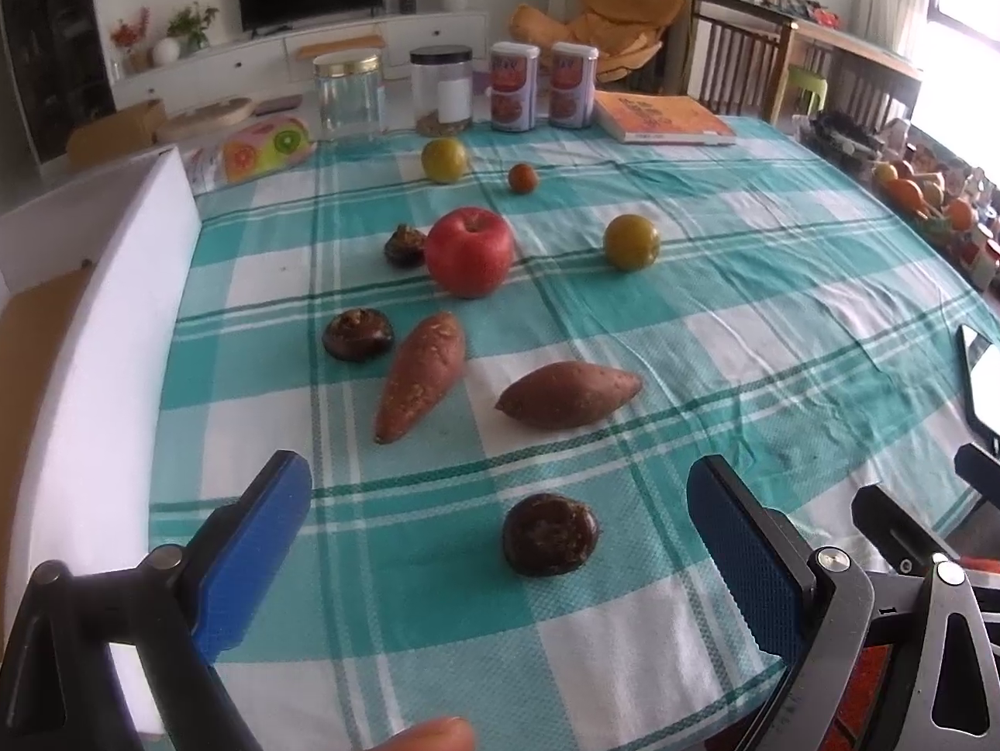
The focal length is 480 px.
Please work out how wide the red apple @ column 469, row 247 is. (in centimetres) 6.5 centimetres
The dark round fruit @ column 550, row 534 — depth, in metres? 0.210 metres
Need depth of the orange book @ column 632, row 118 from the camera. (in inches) 24.7 inches
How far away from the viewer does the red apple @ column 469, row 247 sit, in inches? 13.1 inches
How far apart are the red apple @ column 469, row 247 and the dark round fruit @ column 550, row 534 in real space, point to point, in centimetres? 20.1 centimetres
